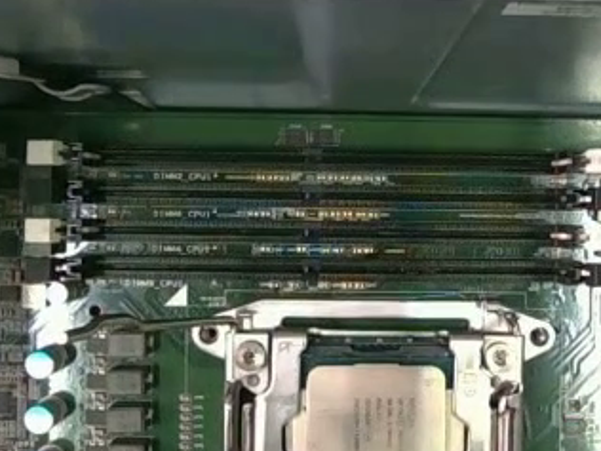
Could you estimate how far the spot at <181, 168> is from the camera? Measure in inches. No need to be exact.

9 in

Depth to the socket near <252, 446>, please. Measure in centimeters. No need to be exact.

21 cm

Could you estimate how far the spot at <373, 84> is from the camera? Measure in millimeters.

174 mm

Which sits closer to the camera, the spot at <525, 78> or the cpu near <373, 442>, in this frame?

the spot at <525, 78>

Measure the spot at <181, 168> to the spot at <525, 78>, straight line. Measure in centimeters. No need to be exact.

10 cm

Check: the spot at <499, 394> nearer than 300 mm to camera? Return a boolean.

true

